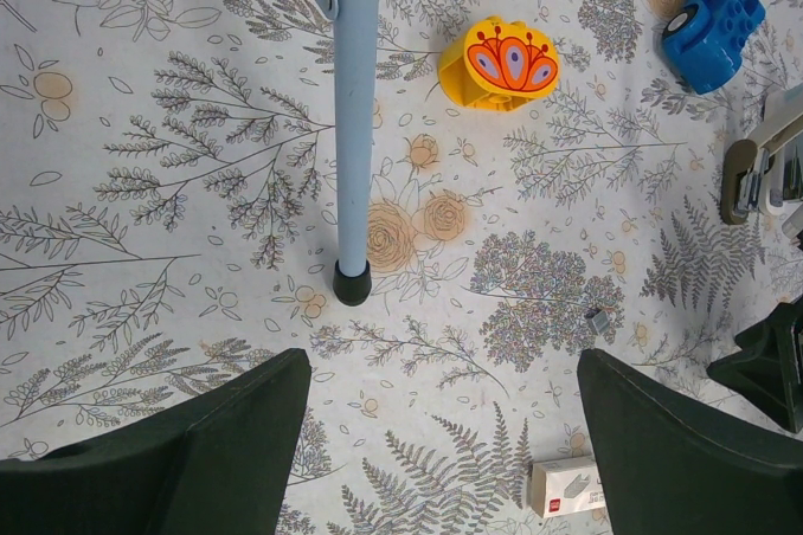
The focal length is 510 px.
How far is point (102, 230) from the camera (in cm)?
22.2
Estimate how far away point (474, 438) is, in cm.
31.7
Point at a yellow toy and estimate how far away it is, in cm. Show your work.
Pixel: (498, 70)
Edges: (441, 56), (558, 71)
Size in the image = sqrt((558 - 441)**2 + (71 - 56)**2) = 118 px
Actual size ~ 6.8 cm
Distance from the camera = focal length * actual size / size in the image = 510 * 6.8 / 118 = 29.4 cm
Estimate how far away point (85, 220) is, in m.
0.219
